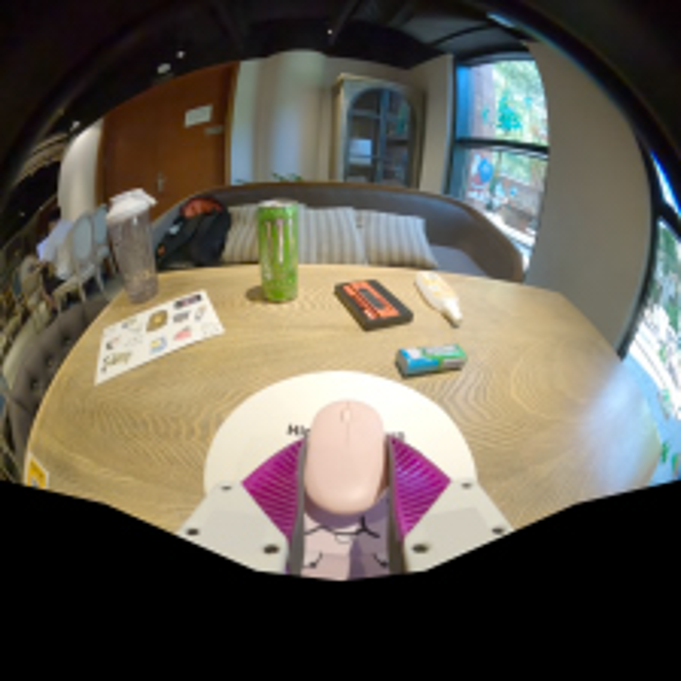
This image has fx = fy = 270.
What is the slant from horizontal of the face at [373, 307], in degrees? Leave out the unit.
2

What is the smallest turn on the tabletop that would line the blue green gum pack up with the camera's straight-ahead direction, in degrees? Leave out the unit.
75

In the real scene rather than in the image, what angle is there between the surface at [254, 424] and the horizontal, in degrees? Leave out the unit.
0

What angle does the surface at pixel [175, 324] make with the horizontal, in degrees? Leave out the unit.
1

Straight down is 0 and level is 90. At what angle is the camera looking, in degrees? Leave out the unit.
52

